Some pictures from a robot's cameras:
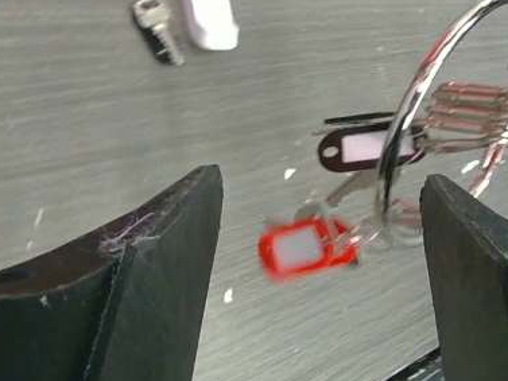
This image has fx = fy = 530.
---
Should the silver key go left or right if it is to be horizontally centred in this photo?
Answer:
right
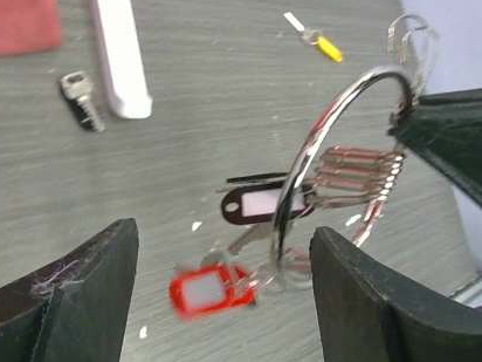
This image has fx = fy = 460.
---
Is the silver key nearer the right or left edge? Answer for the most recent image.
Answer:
left
